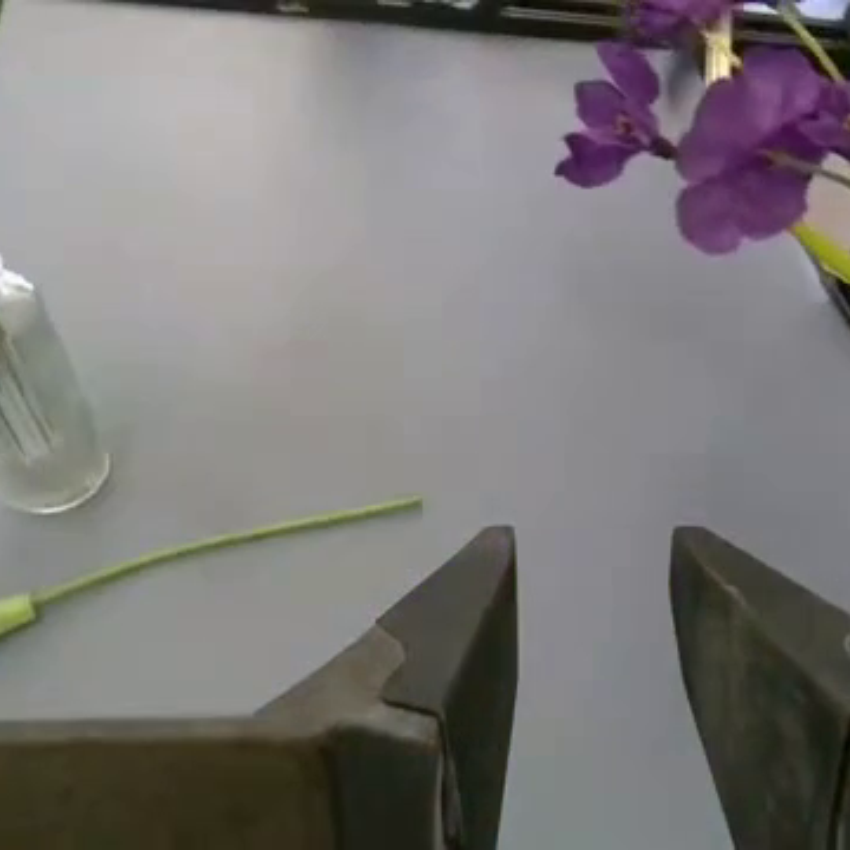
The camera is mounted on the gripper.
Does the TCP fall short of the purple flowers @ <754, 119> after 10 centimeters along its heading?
No.
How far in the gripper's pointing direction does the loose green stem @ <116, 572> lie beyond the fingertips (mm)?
I'd say 216 millimeters.
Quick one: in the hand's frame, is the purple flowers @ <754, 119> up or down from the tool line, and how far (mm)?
You'd move 61 millimeters up.
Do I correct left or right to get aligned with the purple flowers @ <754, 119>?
It's right for the purple flowers @ <754, 119>.
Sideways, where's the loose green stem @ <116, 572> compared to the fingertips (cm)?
Approximately 20.3 centimeters to the left.
